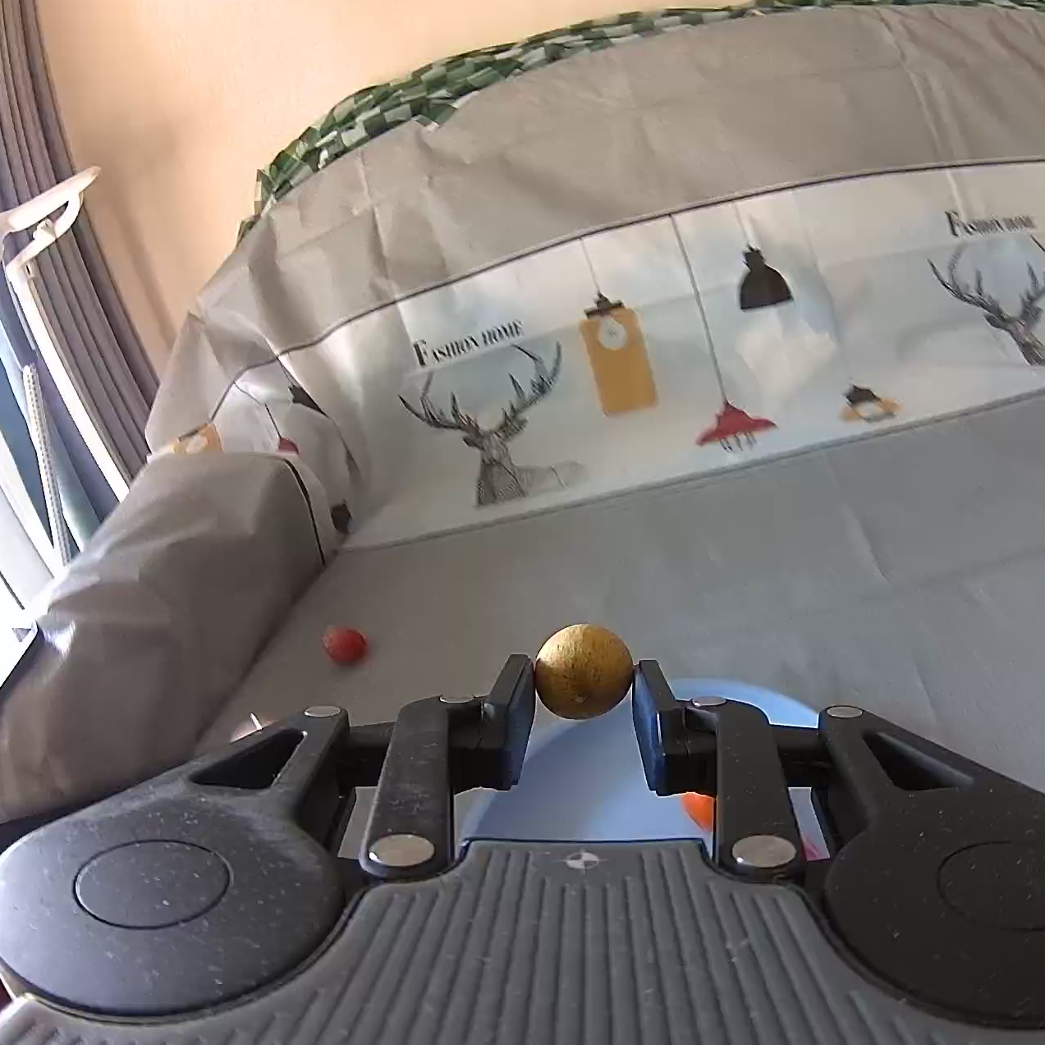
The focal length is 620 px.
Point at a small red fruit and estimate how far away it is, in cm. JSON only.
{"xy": [345, 643], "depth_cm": 46.3}
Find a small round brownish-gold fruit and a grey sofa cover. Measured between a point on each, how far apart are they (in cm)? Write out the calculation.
Small round brownish-gold fruit: pixel (584, 670), depth ≈ 12.9 cm
Grey sofa cover: pixel (960, 570), depth ≈ 35.1 cm
Offset in the image plane ≈ 24.9 cm
Depth offset = 35.1 − 12.9 = 22.2 cm
Distance = √(offset in the image plane² + depth offset²) = √(24.9² + 22.2²) = 33.4 cm
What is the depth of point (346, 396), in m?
0.676
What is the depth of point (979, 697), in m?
0.273
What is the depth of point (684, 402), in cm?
63.3
